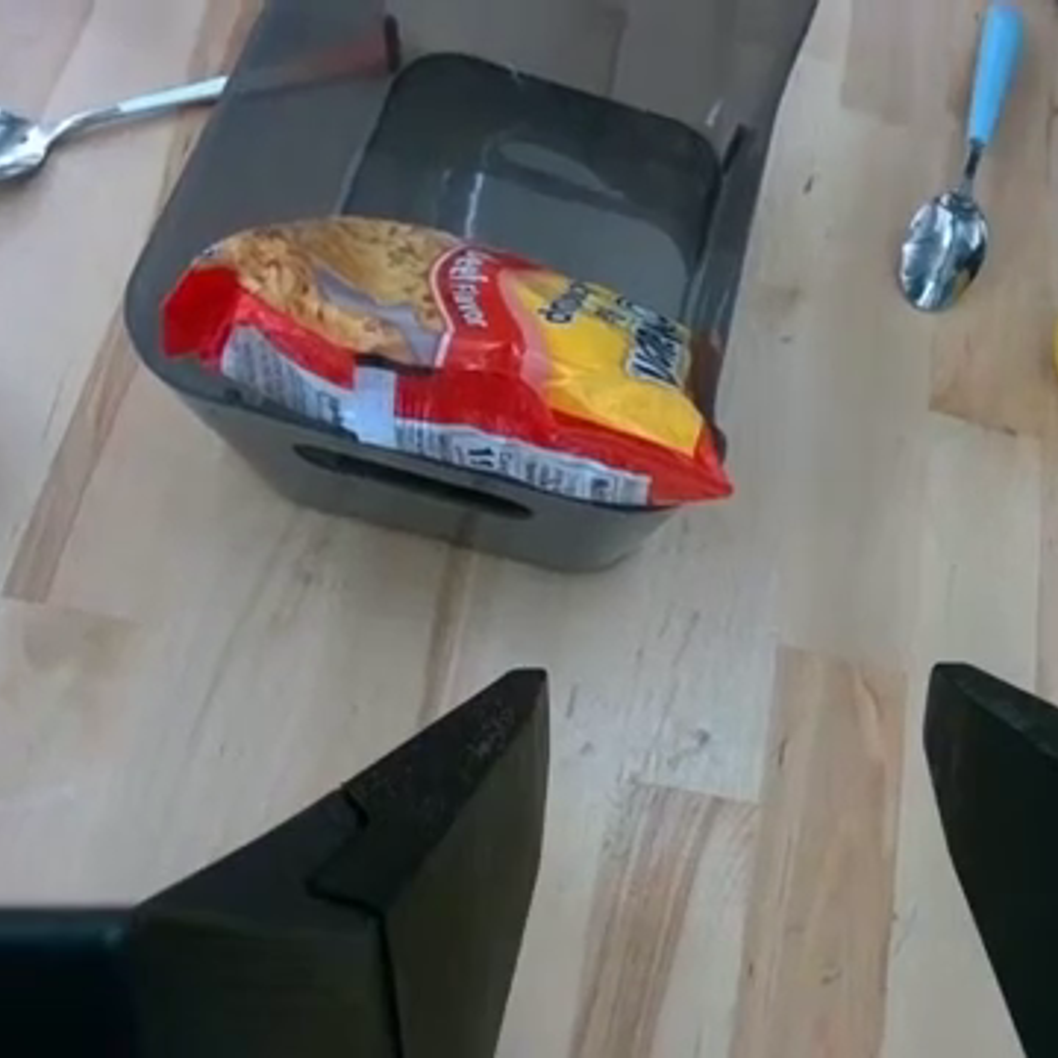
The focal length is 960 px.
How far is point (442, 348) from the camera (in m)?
0.188
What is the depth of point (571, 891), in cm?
26.3
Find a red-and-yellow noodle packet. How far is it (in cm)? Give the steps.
Position in the image: (486, 365)
Edge pixels: (184, 279), (704, 417)
Size in pixels = sqrt((704 - 184)^2 + (417 - 279)^2) = 538 px
Actual size ≈ 10.3 cm
Distance from the camera = focal length * actual size / size in pixels = 960 * 10.3 / 538 = 18.4 cm
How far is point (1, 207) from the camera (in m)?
0.293
